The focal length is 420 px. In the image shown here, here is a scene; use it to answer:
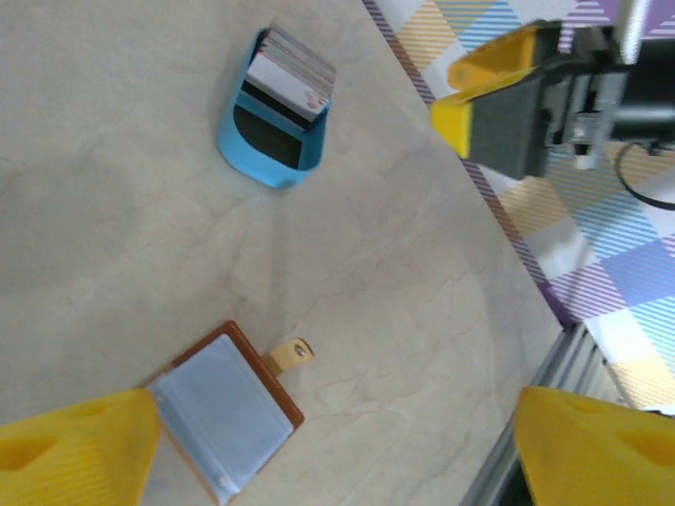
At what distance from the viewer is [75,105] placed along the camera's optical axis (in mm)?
339

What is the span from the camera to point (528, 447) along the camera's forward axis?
3.44 inches

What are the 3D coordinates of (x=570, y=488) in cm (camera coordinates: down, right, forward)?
(4.2, 4.2, 7.3)

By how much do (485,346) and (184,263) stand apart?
389 mm

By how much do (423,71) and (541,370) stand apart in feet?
1.795

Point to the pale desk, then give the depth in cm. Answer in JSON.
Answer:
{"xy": [401, 265], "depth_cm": 49.8}

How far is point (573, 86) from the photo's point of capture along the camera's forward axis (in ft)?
0.684

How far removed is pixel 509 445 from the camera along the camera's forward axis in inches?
18.87

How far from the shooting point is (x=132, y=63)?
0.388 m

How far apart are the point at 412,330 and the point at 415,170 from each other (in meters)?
0.247

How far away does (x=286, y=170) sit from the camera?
0.391m

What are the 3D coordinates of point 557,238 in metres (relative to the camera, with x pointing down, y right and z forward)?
(-0.027, 0.386, 0.703)

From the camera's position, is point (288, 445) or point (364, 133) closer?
point (288, 445)

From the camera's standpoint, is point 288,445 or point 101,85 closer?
point 288,445

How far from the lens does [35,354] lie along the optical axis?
0.852 feet

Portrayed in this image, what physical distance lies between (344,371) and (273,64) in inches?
12.23

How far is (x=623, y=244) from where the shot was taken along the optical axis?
64.2 centimetres

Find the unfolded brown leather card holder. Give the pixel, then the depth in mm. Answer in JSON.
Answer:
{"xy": [228, 416], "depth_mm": 304}
